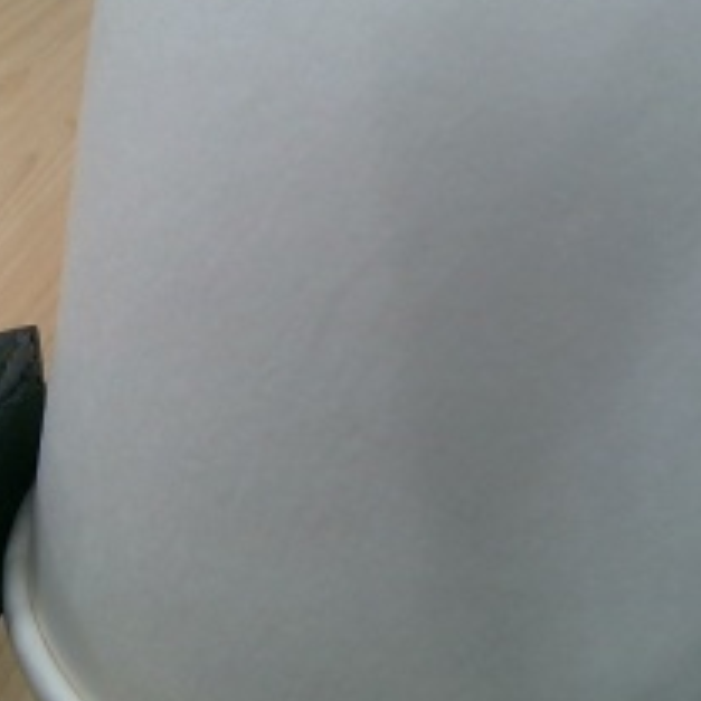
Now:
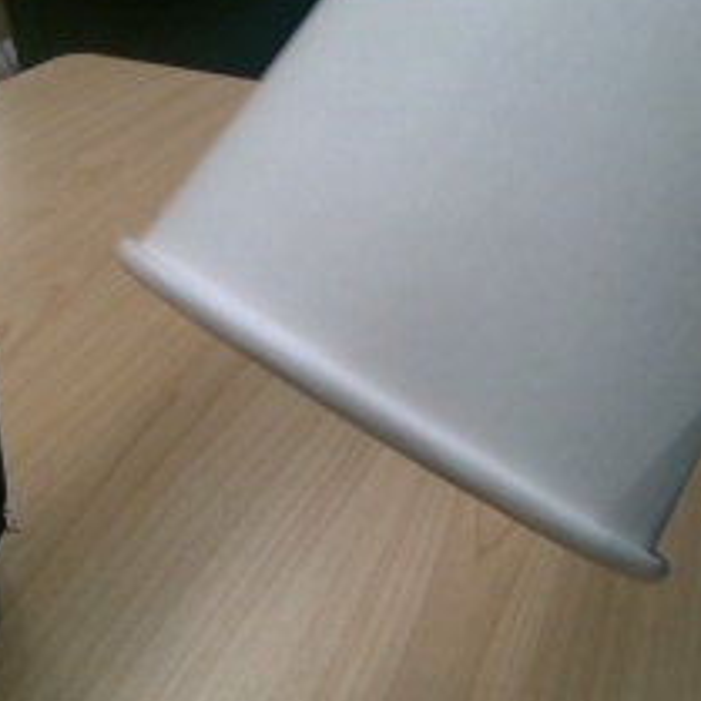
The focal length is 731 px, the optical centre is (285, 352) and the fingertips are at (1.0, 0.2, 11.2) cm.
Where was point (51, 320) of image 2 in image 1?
out of view
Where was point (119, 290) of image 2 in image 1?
[34, 210]
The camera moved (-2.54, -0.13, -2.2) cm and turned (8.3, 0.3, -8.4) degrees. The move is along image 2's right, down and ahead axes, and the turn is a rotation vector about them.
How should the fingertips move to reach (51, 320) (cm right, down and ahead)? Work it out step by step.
Same point in image 1: out of view, so can't triangulate
Depth by eye ≈ 32.7 cm
Right of the camera = (x - centre x) · depth / focal length = (51 - 285) · 32.7 / 731 = -10.5 cm
Down from the camera = (y - centre y) · depth / focal length = (320 - 352) · 32.7 / 731 = -1.4 cm
From the fingertips = (right, down, depth) - fingertips = (-10.5, -1.4, 32.7) - (1.0, 0.2, 11.2) = (-11.5, -1.6, 21.5) cm
Between the fingers? no
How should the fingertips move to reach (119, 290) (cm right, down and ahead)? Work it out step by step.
Same point in image 1: (34, 210)
Lens distortion: small
Corrected for the turn = (34, 210) rotated by (-8.3, -0.3, 8.4) degrees = (50, 283)
Shift in x = 50 - 119 = -69 px
Pixels from centre = 50 - 285 = -235 px
Depth = (focal length · move right - pixels from centre · move ahead) / shift = (731 · (-2.54) - (-235) · (-2.2)) / (-69) = (-1856.74 - 517) / (-69) = -2373.74 / (-69) = 34.4 cm
Right of the camera = (x - centre x) · depth / focal length = (119 - 285) · 34.4 / 731 = -7.8 cm
Down from the camera = (y - centre y) · depth / focal length = (290 - 352) · 34.4 / 731 = -2.9 cm
From the fingertips = (right, down, depth) - fingertips = (-7.8, -2.9, 34.4) - (1.0, 0.2, 11.2) = (-8.8, -3.1, 23.2) cm
Between the fingers? no
